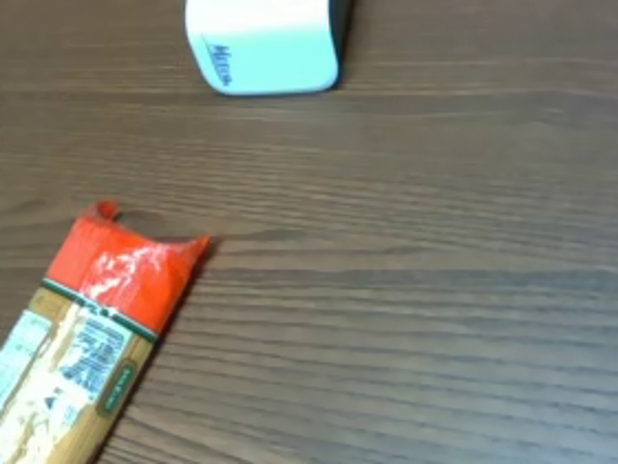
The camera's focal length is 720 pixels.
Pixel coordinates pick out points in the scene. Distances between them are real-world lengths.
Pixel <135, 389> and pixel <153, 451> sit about 3.8cm from each other.
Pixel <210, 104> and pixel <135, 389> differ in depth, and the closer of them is pixel <135, 389>.
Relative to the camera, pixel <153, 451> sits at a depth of 36.4cm.
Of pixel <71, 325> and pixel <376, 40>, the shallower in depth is pixel <71, 325>.
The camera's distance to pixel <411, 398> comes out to 34.7cm.
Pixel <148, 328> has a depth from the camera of 38.1cm.
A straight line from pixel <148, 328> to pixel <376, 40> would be 22.9cm long.
